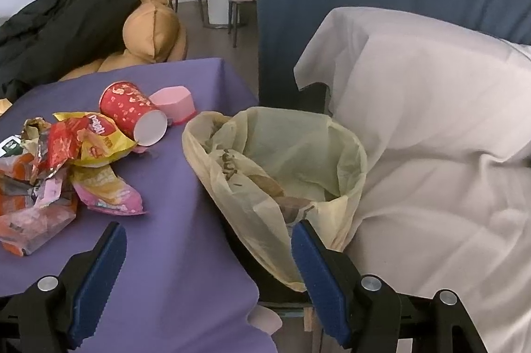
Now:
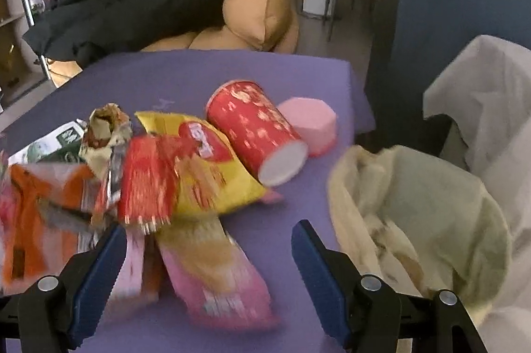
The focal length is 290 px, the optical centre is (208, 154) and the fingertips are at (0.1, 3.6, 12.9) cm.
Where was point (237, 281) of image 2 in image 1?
[123, 197]
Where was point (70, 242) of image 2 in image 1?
[19, 202]
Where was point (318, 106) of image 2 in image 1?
[179, 89]
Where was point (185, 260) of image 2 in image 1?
[90, 189]
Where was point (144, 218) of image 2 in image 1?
[60, 162]
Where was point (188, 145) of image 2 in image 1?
[84, 123]
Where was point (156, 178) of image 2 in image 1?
[65, 139]
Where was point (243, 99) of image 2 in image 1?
[119, 93]
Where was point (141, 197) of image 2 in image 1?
[58, 153]
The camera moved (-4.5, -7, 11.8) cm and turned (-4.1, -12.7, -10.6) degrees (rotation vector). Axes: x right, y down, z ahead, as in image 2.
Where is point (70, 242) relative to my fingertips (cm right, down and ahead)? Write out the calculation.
In image 1: (19, 202)
Lens distortion: too large to triangulate
Estimated depth: about 20.2 cm
Right of the camera: about -10.8 cm
Down from the camera: about 7.0 cm
Offset = (right, down, depth) - fingertips = (-10.8, 7.0, 20.2) - (0.1, 3.6, 12.9) = (-10.9, 3.4, 7.3) cm
Between the fingers? no
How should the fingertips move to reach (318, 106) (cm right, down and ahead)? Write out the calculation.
In image 1: (179, 89)
Lens distortion: too large to triangulate
Estimated depth: about 28.2 cm
Right of the camera: about 11.4 cm
Down from the camera: about -4.9 cm
Offset = (right, down, depth) - fingertips = (11.4, -4.9, 28.2) - (0.1, 3.6, 12.9) = (11.3, -8.5, 15.3) cm
Between the fingers? no
